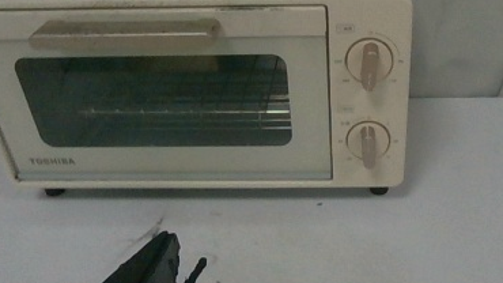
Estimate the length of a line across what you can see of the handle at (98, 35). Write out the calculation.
Actual size ≈ 13.7 cm
Edges: (30, 36), (216, 34)
Size in the image = √((216 - 30)² + (36 - 34)²) = 186 px
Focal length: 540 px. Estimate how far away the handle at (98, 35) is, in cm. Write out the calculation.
Distance from the camera = focal length × actual size / size in the image = 540 × 13.7 / 186 = 39.8 cm
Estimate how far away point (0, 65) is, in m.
0.427
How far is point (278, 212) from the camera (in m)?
0.498
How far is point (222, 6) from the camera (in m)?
0.406
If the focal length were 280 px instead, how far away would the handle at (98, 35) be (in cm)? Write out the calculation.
Distance from the camera = focal length × actual size / size in the image = 280 × 13.7 / 186 = 20.6 cm
